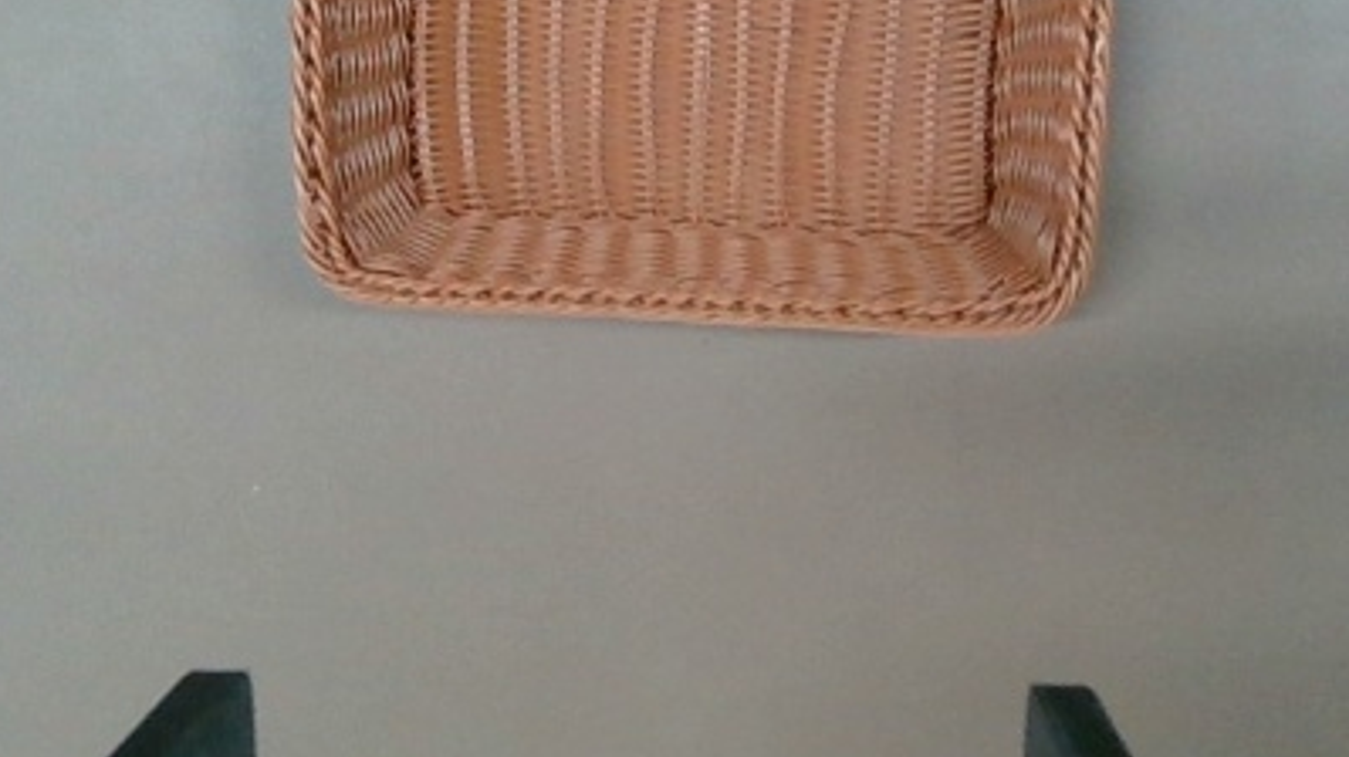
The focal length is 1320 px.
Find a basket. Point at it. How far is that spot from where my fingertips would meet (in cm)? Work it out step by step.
Where the fingertips would meet: at (641, 756), depth: about 16.4 cm
Basket: at (688, 25), depth: about 60.7 cm
Forward = object depth - fingertip depth = 60.7 - 16.4 = 44.3 cm
Right of the fingertips: about -0.6 cm
Down from the fingertips: about -17.1 cm
Total distance = sqrt(forward^2 + right^2 + down^2) = sqrt(44.3^2 + (-0.6)^2 + (-17.1)^2) = 47.5 cm
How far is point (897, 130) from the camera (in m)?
0.610
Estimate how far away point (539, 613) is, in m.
0.654
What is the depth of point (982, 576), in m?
0.643
